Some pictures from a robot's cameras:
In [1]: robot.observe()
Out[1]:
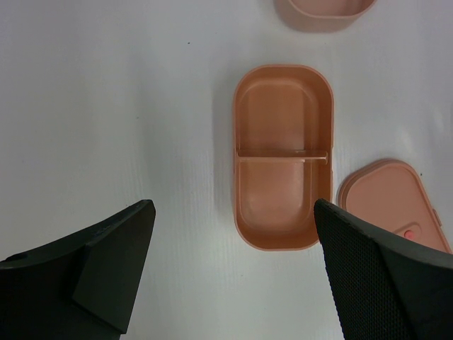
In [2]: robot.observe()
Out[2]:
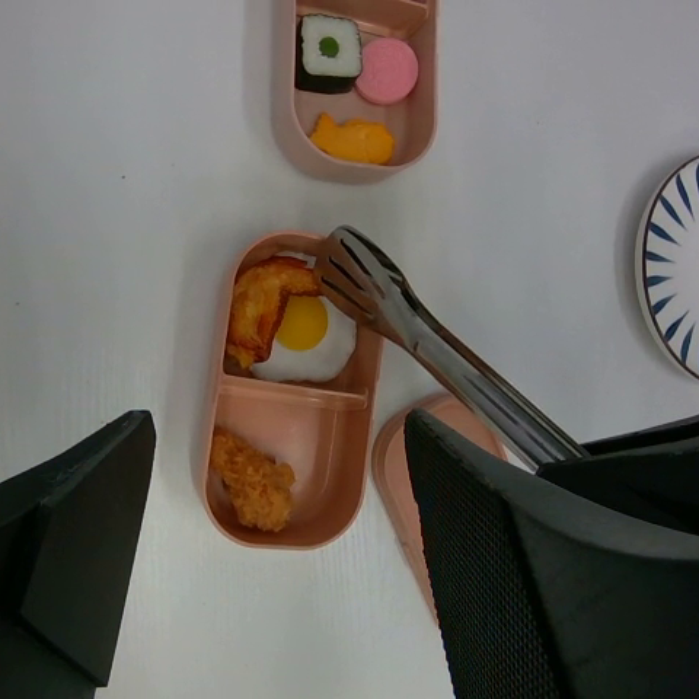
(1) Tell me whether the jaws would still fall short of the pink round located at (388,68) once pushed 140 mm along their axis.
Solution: yes
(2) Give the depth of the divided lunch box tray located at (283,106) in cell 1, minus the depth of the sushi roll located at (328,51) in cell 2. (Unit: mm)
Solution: -49 mm
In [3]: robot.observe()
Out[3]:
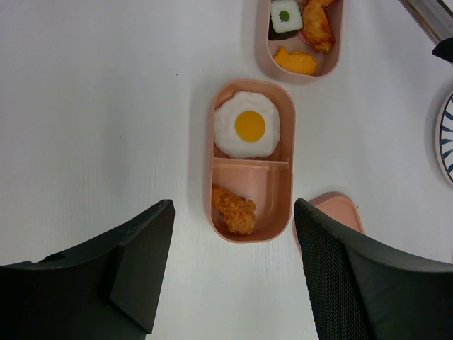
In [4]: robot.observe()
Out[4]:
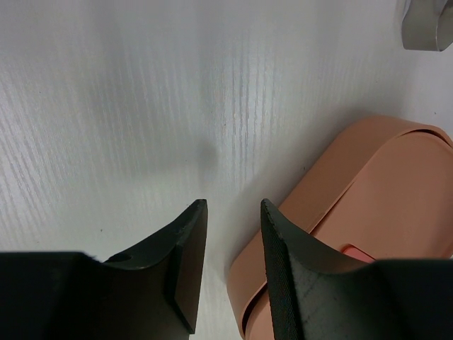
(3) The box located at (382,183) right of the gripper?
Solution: yes
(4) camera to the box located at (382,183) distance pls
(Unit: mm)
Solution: approximately 164 mm
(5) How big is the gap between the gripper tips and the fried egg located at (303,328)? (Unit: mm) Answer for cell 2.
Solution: approximately 225 mm
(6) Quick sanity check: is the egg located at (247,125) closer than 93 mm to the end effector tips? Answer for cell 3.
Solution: no
